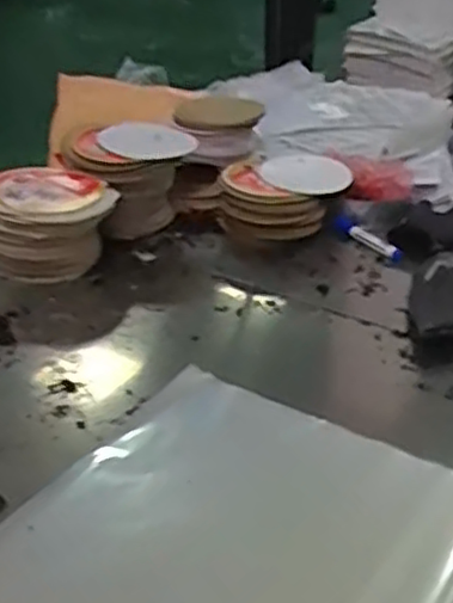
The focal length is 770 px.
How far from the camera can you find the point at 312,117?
1.530 metres

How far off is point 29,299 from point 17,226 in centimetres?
8.9

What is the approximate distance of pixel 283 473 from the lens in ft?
2.293

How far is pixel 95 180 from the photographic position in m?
1.061

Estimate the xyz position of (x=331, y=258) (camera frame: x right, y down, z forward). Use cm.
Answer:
(14.9, -6.1, 110.3)

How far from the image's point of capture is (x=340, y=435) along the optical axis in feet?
2.469

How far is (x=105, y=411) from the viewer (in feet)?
2.654

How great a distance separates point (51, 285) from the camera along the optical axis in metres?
1.002

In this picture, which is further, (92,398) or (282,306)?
(282,306)

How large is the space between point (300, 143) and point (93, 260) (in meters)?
0.594

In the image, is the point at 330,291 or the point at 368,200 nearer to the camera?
the point at 330,291

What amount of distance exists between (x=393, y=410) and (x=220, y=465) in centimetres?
23.7

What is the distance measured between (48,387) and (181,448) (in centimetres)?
18.1

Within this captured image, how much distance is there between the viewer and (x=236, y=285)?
1039mm

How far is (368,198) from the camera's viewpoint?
46.91 inches

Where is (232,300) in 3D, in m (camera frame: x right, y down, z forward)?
(0.008, -0.001, 0.997)

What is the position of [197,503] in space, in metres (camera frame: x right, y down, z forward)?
(-0.026, 0.178, 0.673)

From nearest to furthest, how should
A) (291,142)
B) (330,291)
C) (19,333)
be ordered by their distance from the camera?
(19,333) < (330,291) < (291,142)

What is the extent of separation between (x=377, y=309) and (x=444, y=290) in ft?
0.342

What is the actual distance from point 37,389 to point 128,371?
0.323 ft

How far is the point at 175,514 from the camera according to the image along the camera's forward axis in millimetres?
665

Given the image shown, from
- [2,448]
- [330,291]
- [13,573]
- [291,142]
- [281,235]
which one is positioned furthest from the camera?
[291,142]

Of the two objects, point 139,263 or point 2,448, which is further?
point 139,263
